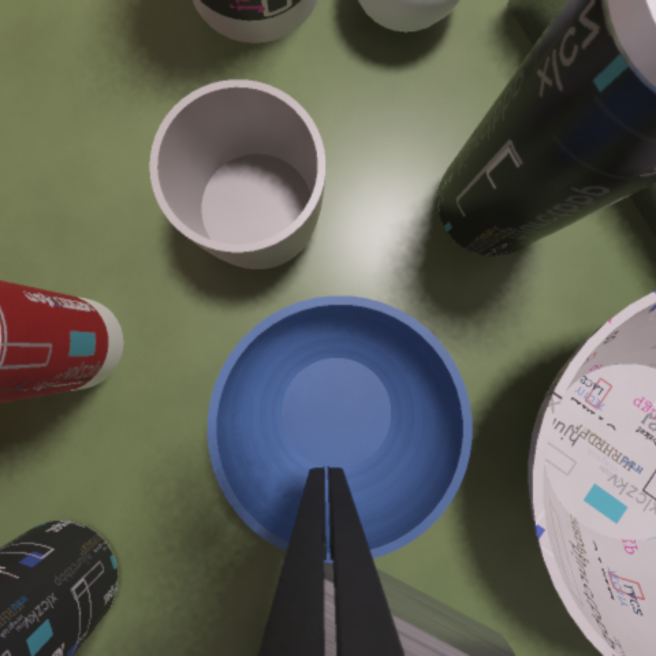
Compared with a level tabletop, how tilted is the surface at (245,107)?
89 degrees

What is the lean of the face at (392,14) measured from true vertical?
4 degrees

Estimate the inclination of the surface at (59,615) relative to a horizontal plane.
90 degrees

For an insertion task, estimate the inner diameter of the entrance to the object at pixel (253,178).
5.9 centimeters

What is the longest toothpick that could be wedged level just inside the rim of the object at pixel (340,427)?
9.4 centimeters

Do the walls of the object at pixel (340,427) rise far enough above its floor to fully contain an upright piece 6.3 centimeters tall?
no

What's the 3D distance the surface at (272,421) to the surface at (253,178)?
11.6 centimeters

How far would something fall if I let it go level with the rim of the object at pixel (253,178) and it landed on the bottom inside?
5.0 centimeters

